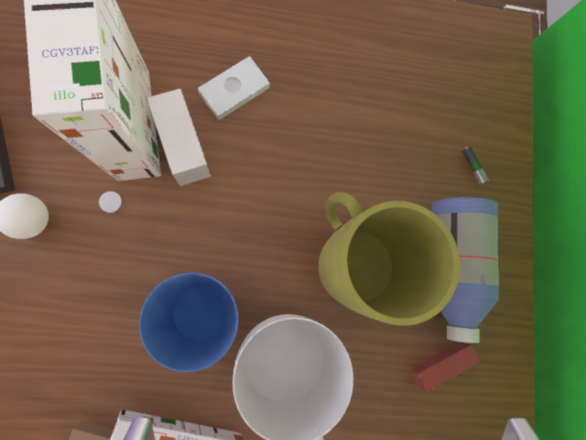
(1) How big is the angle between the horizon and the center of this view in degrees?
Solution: 79
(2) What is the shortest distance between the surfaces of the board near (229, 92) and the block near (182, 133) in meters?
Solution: 0.021
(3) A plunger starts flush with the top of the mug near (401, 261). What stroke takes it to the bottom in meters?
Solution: 0.118
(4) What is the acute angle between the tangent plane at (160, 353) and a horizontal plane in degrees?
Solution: 87
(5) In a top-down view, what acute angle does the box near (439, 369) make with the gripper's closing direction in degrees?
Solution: 25
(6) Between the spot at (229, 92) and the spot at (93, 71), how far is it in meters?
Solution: 0.193
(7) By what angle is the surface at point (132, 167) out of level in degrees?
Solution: 90
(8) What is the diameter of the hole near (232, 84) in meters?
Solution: 0.019
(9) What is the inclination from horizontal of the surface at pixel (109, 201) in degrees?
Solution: 0
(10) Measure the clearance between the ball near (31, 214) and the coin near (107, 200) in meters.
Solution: 0.045
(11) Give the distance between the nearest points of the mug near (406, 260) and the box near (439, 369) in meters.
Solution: 0.077
